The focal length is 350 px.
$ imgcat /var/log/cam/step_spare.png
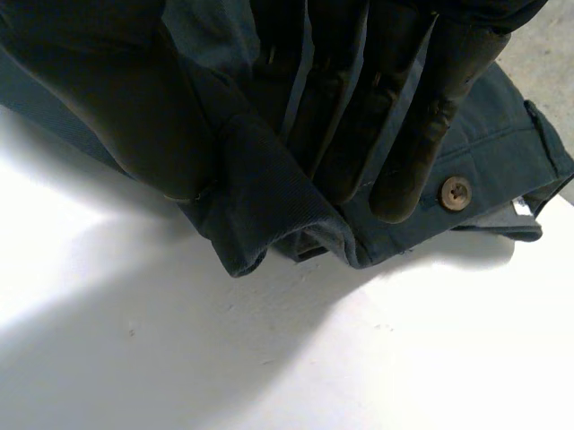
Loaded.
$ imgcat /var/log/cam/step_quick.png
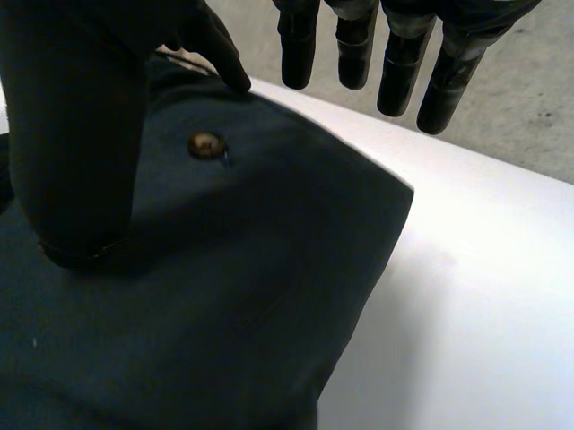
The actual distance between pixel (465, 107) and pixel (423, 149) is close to 107 millimeters.
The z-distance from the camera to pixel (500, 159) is 526 millimeters.
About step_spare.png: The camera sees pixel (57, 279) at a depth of 115 millimeters.
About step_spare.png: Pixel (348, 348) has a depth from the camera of 152 millimeters.
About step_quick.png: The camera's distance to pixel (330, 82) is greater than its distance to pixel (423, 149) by 153 millimeters.
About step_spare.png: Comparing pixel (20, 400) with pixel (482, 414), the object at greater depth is pixel (482, 414).
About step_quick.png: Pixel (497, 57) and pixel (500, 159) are 143 millimeters apart.
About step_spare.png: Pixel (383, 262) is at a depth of 203 millimeters.
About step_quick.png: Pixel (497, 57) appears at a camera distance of 488 millimeters.
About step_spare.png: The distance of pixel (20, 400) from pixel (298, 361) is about 87 millimeters.
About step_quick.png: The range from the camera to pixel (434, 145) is 526 millimeters.
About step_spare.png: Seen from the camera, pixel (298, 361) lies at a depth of 136 millimeters.
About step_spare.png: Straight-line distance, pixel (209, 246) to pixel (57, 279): 57 millimeters.
